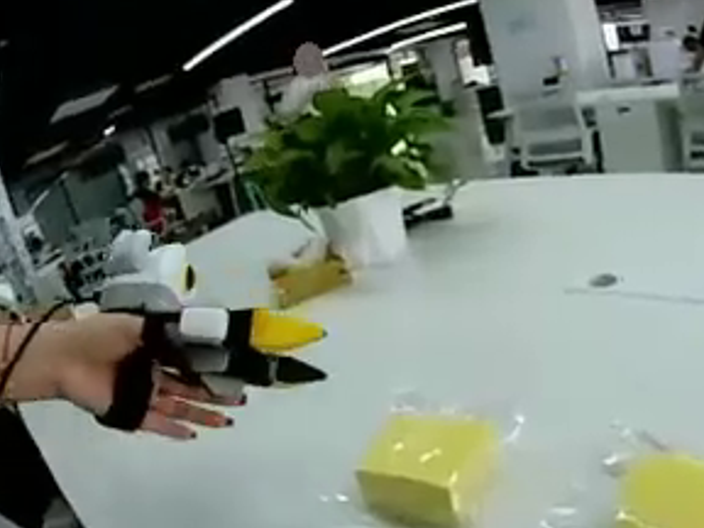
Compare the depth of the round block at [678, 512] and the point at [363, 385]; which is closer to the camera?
The round block at [678, 512]
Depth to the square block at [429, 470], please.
About 33.1 cm
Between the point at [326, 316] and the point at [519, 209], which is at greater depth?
The point at [519, 209]
